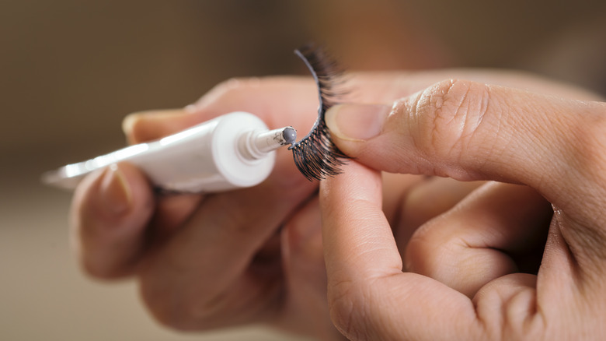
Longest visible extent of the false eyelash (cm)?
3.0
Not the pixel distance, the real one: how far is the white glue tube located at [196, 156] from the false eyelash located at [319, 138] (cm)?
3.1
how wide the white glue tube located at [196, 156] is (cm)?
1.5
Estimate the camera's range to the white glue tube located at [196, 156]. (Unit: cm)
16.9
